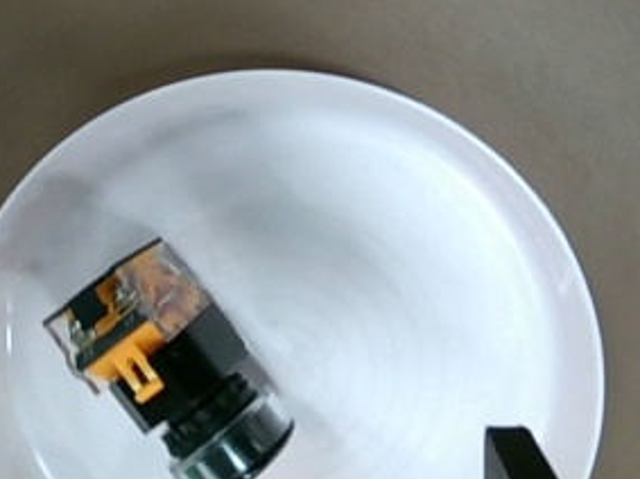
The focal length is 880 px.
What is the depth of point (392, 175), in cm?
24.9
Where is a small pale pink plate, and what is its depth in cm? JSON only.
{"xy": [414, 258], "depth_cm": 25.3}
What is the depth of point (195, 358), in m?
0.23
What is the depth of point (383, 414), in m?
0.26
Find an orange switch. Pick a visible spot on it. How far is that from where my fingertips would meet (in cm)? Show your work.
Where the fingertips would meet: pixel (225, 443), depth ≈ 16.4 cm
Orange switch: pixel (166, 371), depth ≈ 22.6 cm
Ahead = object depth − fingertip depth = 22.6 − 16.4 = 6.2 cm
Right of the fingertips ≈ -1.9 cm
Down from the fingertips ≈ 0.4 cm
Total distance = √(ahead² + right² + down²) = √(6.2² + (-1.9)² + 0.4²) = 6.5 cm
